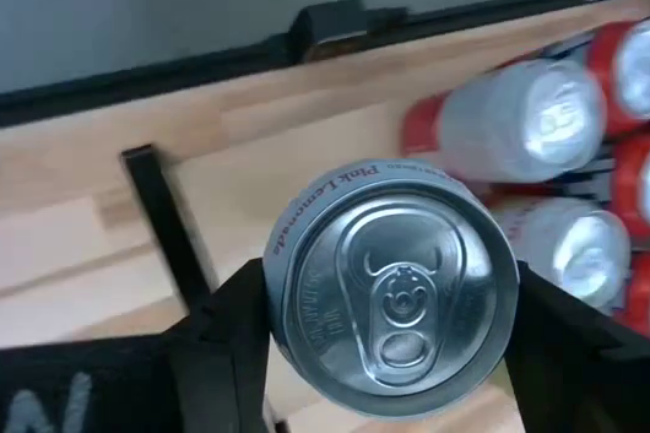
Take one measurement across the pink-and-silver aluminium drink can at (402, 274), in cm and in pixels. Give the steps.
Real span ~ 5.4 cm
Edges: (302, 376), (476, 201)
Span in the image = sqrt((476 - 302)**2 + (376 - 201)**2) = 247 px
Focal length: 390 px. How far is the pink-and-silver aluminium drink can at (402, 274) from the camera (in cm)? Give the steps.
Depth = focal length * real span / span in the image = 390 * 5.4 / 247 = 8.5 cm
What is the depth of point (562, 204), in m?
0.227
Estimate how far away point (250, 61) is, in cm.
30.4
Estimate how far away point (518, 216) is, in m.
0.231
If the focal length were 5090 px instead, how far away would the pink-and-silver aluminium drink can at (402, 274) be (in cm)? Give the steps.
Depth = focal length * real span / span in the image = 5090 * 5.4 / 247 = 111.3 cm
